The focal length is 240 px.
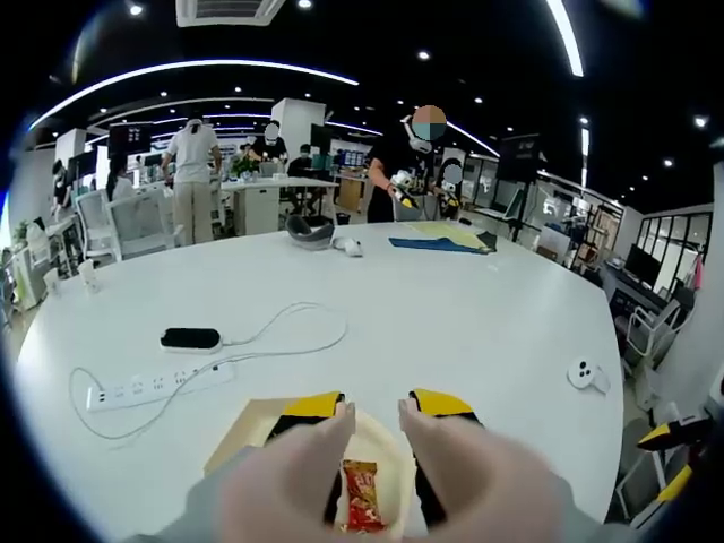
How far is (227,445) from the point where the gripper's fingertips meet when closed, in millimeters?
197

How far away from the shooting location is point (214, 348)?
0.309m

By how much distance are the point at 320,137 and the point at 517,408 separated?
12.744ft

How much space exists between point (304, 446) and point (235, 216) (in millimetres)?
3126

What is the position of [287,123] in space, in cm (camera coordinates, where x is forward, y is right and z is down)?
(425.8, -183.0, -343.6)

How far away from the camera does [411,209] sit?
4.518 feet

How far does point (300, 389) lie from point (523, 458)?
301mm

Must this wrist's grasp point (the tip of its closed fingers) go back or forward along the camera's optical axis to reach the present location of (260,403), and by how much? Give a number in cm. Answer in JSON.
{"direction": "forward", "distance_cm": 10.3}

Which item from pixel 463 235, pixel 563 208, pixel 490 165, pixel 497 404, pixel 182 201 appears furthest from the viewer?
pixel 490 165

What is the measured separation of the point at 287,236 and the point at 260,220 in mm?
1911

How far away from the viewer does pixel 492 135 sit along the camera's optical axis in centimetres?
441.2

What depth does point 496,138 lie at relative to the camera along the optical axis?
4471 mm

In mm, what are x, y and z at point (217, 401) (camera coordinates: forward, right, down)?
(236, -200, 159)

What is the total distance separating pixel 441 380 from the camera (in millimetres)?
338

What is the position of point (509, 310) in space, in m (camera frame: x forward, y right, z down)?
(0.566, 0.375, 0.084)

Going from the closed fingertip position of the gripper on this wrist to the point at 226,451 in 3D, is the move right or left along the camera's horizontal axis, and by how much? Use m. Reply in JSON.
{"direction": "left", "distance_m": 0.147}

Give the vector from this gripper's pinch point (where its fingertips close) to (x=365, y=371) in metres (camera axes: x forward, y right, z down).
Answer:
(0.215, -0.004, 0.087)

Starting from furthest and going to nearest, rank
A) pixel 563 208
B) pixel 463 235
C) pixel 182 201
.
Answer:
pixel 563 208 > pixel 182 201 > pixel 463 235

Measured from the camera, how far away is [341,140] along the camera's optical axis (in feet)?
17.322

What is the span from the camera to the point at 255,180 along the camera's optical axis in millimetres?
2508

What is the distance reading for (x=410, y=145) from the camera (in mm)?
1236

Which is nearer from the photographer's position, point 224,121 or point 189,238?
point 189,238

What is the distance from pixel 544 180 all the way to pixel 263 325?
642.4 centimetres

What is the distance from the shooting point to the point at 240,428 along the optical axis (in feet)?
0.645

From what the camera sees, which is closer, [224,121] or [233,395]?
[233,395]

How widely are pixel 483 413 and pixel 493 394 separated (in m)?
0.048

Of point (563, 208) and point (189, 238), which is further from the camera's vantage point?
point (563, 208)
